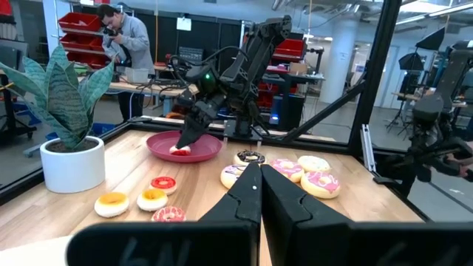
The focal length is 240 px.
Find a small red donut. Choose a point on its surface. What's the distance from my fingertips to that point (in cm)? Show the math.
Where the fingertips would meet: pixel (260, 177), depth: about 11.0 cm
Small red donut: pixel (170, 214), depth: about 36.4 cm
Forward = object depth - fingertip depth = 36.4 - 11.0 = 25.4 cm
Right of the fingertips: about -11.4 cm
Down from the fingertips: about 10.1 cm
Straight-line distance = sqrt(forward^2 + right^2 + down^2) = sqrt(25.4^2 + (-11.4)^2 + 10.1^2) = 29.6 cm
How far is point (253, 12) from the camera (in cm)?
415.7
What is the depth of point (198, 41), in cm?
393.9
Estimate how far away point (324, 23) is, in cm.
438.9
